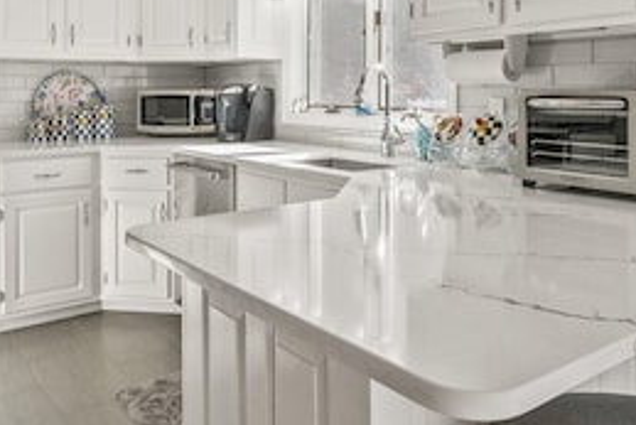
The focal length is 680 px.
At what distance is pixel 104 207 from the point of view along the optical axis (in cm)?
367

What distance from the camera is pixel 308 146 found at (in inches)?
142

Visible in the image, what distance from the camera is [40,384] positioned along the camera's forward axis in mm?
2949

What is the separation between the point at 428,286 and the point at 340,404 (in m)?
0.21

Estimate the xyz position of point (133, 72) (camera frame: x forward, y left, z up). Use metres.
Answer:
(4.33, 1.18, 0.91)

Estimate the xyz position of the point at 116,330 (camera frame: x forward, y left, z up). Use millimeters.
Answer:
(3547, 982, -549)

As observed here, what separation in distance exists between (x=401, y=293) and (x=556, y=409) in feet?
1.05

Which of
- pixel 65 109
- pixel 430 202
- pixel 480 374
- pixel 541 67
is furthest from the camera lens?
pixel 65 109

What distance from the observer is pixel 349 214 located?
1.58 m

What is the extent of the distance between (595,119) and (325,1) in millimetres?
2091

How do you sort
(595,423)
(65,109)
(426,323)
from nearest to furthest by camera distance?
(426,323)
(595,423)
(65,109)

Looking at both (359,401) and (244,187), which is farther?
(244,187)

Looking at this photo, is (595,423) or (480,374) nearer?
(480,374)

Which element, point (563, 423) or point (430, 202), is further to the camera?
point (430, 202)

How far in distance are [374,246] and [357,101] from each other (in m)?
2.18

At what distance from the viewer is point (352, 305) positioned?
3.14 ft

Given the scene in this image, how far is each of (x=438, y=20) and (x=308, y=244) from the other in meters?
1.31

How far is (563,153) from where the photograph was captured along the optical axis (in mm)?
1974

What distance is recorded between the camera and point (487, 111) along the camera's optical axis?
2584mm

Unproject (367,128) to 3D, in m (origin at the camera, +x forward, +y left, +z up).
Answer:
(3.29, -0.24, 0.42)

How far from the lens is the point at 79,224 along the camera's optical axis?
365 cm

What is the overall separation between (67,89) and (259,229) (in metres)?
3.14

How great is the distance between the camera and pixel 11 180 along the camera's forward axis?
3416 mm
